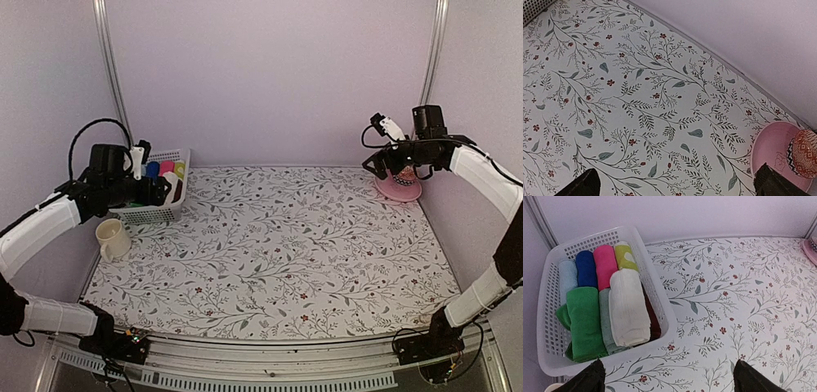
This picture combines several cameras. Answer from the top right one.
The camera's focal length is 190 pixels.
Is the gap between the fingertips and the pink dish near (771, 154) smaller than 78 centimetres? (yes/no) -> Yes
